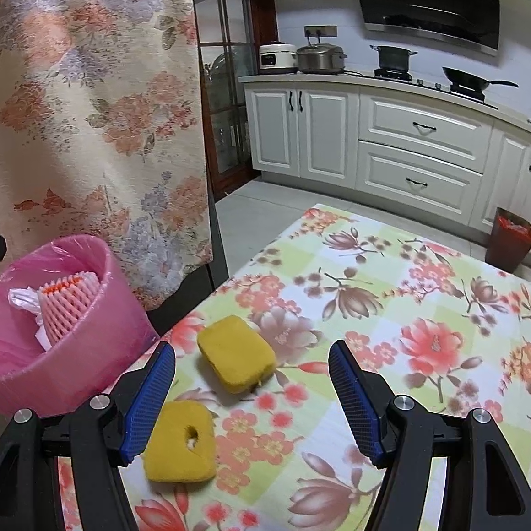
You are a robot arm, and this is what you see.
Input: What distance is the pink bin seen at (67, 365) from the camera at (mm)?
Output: about 205 mm
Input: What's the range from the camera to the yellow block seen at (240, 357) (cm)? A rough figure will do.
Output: about 23 cm
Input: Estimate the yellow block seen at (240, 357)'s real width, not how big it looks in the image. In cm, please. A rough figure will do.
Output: about 5 cm
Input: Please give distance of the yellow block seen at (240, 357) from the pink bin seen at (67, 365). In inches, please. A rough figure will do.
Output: about 6 in
